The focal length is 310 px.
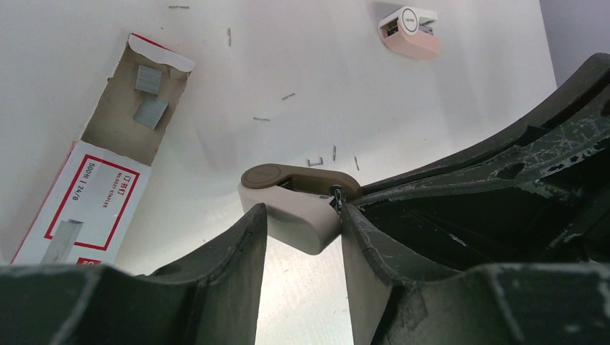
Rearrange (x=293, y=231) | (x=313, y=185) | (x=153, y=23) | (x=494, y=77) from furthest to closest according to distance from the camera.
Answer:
(x=494, y=77) > (x=153, y=23) > (x=313, y=185) > (x=293, y=231)

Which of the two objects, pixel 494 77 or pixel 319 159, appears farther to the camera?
pixel 494 77

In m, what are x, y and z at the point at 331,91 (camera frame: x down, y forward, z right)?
(-0.069, 0.257, 0.020)

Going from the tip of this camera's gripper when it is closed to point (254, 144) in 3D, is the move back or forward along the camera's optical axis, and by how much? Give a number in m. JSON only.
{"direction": "forward", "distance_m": 0.068}

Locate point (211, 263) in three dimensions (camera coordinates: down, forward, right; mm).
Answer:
(22, 78, -24)

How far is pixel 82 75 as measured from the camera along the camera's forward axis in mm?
167

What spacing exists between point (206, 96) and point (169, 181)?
0.196 feet

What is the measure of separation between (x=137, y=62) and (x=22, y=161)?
7.6cm

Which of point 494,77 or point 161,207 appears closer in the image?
point 161,207

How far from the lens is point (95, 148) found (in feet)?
0.51

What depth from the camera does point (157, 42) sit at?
0.617 ft

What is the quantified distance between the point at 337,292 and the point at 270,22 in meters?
0.21

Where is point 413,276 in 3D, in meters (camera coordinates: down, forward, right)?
(0.022, 0.066, 0.023)

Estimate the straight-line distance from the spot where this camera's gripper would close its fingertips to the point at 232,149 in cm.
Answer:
8.4

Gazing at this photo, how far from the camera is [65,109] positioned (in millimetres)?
161

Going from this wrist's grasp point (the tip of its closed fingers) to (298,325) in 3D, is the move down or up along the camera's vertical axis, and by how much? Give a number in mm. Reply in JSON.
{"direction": "down", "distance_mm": 94}

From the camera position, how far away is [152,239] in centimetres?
18.0

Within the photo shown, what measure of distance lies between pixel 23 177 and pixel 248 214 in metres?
0.12

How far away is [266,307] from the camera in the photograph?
214mm

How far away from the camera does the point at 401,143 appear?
29.9 centimetres

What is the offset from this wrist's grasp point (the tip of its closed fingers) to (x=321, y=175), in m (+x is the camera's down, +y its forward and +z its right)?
(-0.017, 0.013, 0.010)

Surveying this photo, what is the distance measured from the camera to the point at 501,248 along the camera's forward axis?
0.420 feet

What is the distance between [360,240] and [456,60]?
34.3 cm

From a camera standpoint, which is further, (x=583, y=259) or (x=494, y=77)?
(x=494, y=77)

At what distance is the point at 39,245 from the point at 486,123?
1.430 ft

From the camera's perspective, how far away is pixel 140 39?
0.573 ft

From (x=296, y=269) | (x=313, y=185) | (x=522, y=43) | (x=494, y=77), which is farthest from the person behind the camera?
(x=522, y=43)
